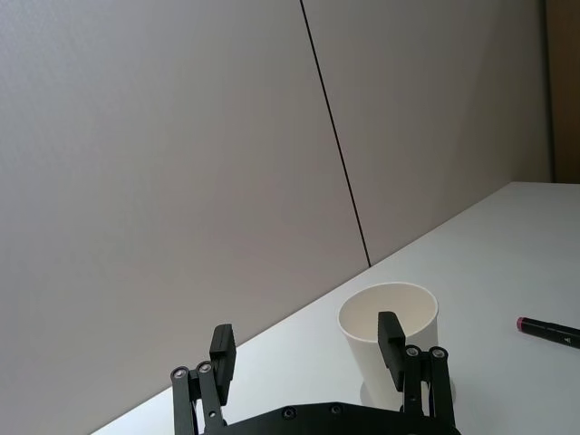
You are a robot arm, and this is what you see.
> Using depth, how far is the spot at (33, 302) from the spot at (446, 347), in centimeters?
Roughly 47.5 centimeters.
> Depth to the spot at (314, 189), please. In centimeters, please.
Roughly 58.8 centimeters.
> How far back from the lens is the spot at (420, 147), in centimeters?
Roughly 69.3 centimeters.
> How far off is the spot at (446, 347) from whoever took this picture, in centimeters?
Roughly 40.3 centimeters.
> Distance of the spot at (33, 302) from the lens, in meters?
Roughly 0.406 meters.
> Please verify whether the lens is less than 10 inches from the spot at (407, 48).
No.
